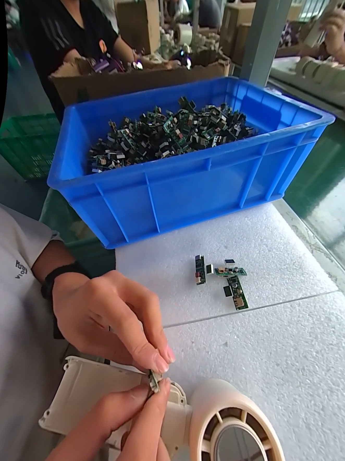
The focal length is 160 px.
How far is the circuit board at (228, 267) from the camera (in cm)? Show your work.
Opposite edges: (214, 272), (244, 269)
Real span: about 4.0 cm
Span in pixels = sqrt((244 - 214)^2 + (272 - 269)^2) = 30 px
Depth = focal length * real span / span in pixels = 160 * 4.0 / 30 = 21.3 cm
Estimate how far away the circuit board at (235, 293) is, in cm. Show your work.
Opposite edges: (228, 277), (240, 310)
Real span: about 4.2 cm
Span in pixels = sqrt((240 - 228)^2 + (310 - 277)^2) = 35 px
Depth = focal length * real span / span in pixels = 160 * 4.2 / 35 = 19.2 cm
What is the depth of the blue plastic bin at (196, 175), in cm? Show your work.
Opposite edges: (61, 193), (330, 113)
Real span: about 51.3 cm
Span in pixels = sqrt((330 - 61)^2 + (193 - 113)^2) = 281 px
Depth = focal length * real span / span in pixels = 160 * 51.3 / 281 = 29.2 cm
